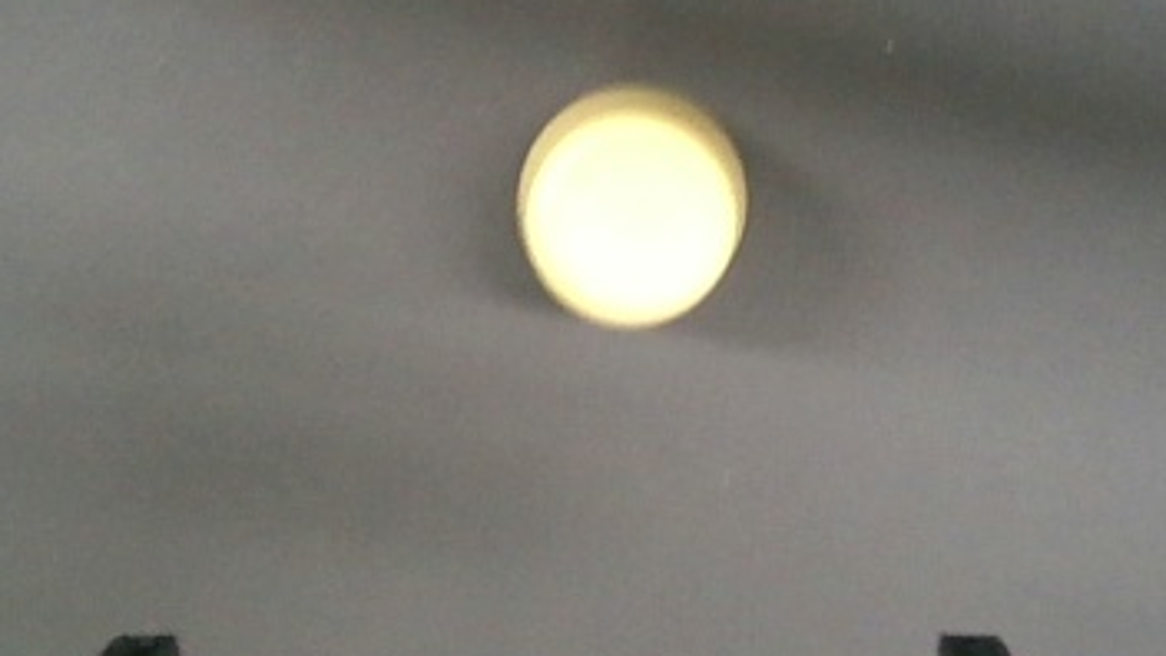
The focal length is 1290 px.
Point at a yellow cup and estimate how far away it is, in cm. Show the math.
Position in the image: (627, 203)
Endpoints: (546, 291), (715, 122)
Size in pixels = √((715 − 546)² + (291 − 122)²) = 239 px
Physical size ≈ 6.6 cm
Distance = focal length × physical size / size in pixels = 1290 × 6.6 / 239 = 35.6 cm
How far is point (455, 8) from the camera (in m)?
0.430
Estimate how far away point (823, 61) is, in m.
0.432
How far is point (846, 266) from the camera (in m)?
0.438
